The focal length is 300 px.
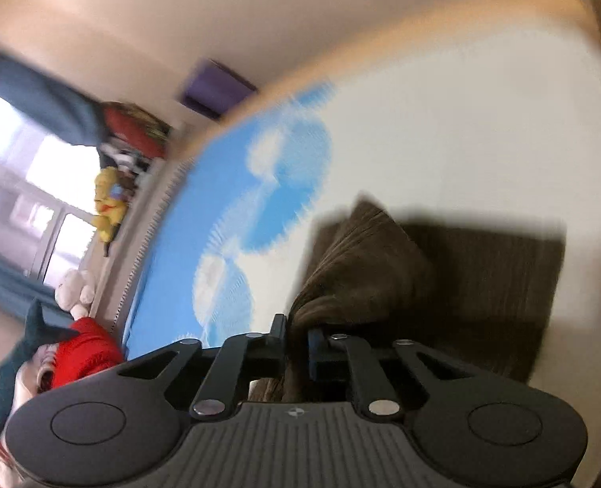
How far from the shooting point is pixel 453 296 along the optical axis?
0.170m

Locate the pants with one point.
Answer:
(478, 279)

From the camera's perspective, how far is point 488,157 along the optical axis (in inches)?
8.28

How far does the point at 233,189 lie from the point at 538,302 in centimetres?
61.6

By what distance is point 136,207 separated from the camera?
124.0 cm

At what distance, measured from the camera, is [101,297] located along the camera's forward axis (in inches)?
45.87

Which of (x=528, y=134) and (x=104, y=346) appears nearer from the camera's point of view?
(x=528, y=134)

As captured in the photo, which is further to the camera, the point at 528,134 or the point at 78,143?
the point at 78,143

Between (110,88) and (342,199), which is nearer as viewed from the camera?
(342,199)

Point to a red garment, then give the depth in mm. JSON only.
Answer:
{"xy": [86, 350], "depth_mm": 782}

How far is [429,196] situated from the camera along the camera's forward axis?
9.78 inches

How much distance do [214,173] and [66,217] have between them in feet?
5.467

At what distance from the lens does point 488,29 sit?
249mm

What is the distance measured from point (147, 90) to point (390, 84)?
1265 millimetres

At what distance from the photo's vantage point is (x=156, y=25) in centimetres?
88.3

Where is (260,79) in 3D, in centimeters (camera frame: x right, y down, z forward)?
(-16.9, -69.1, 110.8)

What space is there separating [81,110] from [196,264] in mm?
1521

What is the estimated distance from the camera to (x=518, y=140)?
0.622 ft

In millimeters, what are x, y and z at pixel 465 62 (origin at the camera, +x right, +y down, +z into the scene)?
(196, -217, 264)
